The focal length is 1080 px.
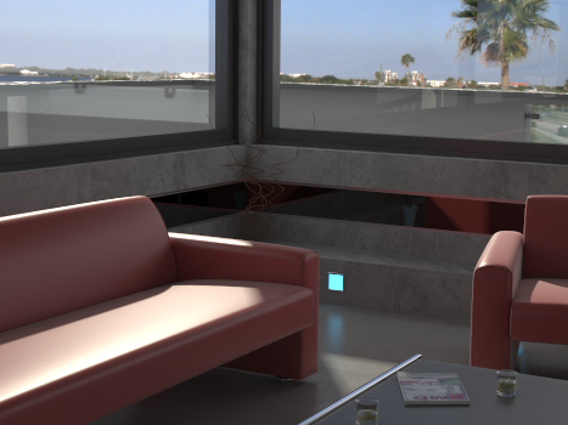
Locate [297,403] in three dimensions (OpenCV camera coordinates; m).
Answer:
(0.07, 0.89, 5.06)

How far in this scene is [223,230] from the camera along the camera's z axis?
751cm

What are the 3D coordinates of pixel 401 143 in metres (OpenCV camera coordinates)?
(0.79, -0.46, 7.21)

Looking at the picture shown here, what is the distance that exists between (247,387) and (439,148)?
2487 millimetres

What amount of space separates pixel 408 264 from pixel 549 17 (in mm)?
1796

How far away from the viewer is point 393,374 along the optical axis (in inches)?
161

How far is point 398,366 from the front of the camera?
13.6ft

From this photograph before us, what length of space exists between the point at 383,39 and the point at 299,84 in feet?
2.38

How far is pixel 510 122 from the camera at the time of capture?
22.5 ft

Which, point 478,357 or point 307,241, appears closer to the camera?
point 478,357

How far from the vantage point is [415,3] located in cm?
709

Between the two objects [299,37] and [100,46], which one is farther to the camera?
[299,37]

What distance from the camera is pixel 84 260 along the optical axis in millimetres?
5006

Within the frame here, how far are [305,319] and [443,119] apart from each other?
8.10 feet

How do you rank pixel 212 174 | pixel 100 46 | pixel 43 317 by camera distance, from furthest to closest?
pixel 212 174
pixel 100 46
pixel 43 317

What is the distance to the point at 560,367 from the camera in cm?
561

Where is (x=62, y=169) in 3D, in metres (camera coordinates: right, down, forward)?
(-1.21, -0.24, 6.10)

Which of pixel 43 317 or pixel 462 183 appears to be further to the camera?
pixel 462 183

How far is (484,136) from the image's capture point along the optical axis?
22.8 feet

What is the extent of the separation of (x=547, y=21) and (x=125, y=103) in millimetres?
2676

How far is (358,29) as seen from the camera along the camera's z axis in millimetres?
7330

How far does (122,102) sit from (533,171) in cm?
257

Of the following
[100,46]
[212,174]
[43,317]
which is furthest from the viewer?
[212,174]
